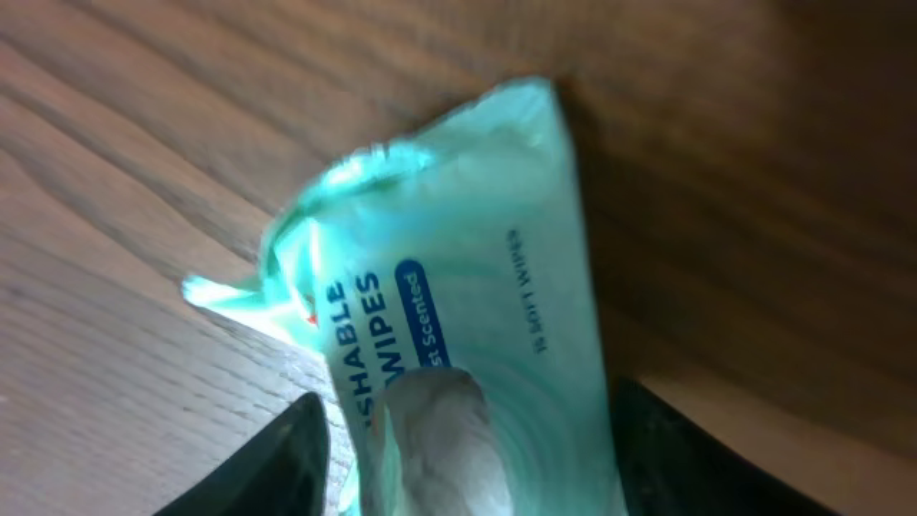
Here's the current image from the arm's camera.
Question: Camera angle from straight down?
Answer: 15 deg

